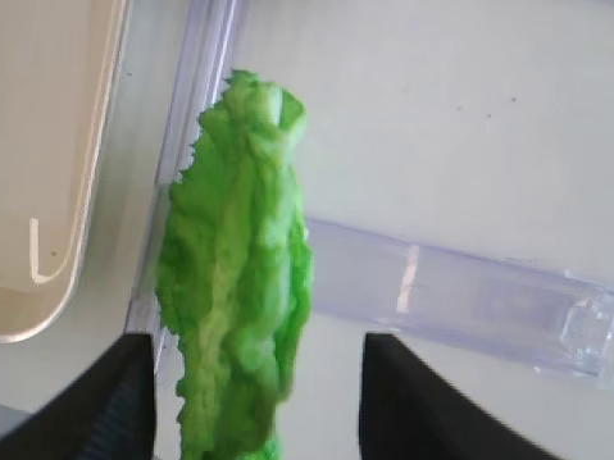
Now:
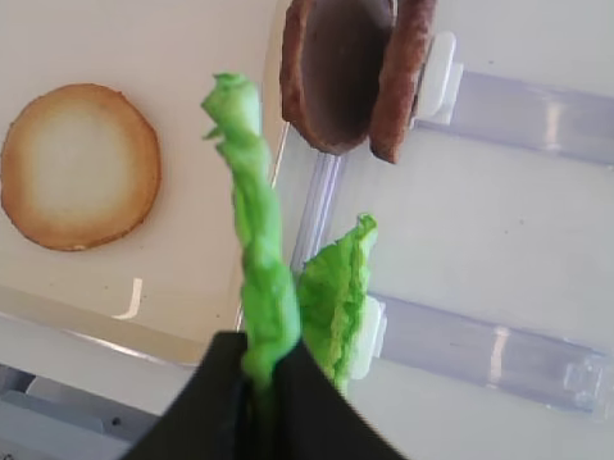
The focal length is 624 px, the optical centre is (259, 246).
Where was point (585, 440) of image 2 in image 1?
[584, 411]
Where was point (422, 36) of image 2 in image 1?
out of view
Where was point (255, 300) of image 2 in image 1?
moved
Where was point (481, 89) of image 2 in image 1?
out of view
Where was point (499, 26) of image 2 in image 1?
out of view
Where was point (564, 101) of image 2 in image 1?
out of view
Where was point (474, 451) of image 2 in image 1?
hidden
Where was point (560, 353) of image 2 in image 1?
[559, 293]
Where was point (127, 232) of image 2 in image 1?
out of view
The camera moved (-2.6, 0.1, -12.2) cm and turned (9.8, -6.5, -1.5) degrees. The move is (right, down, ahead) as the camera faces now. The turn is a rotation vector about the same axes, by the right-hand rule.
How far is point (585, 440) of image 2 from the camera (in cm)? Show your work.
Same point in image 1: (584, 411)
Lens distortion: small
Corrected for the turn = (584, 411) rotated by (-9.8, 6.5, 1.5) degrees = (700, 560)
Shift in y = 560 - 440 = 120 px
Pixels from centre = 560 - 246 = 314 px
Depth = (focal length · move down - pixels from centre · move ahead) / shift = (624 · 0.1 - 314 · (-12.2)) / 120 = (62.4 - (-3830.8)) / 120 = 3893.2 / 120 = 32.4 cm
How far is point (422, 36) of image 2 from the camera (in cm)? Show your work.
Same point in image 1: out of view, so can't triangulate
Depth ≈ 24.6 cm
